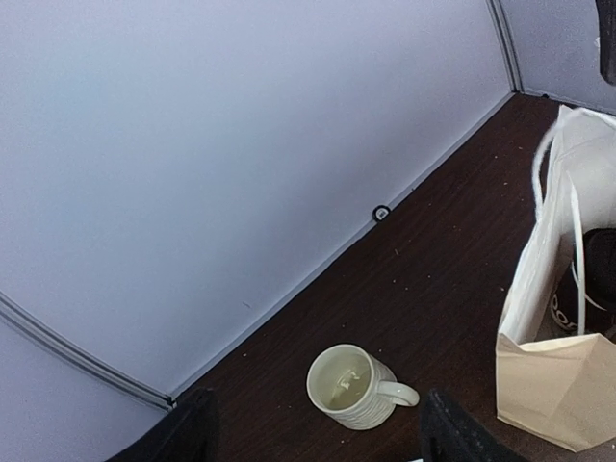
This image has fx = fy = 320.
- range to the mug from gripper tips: 36 centimetres
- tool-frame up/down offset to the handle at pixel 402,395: down 21 centimetres
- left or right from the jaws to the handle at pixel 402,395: right
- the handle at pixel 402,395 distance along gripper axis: 17 centimetres
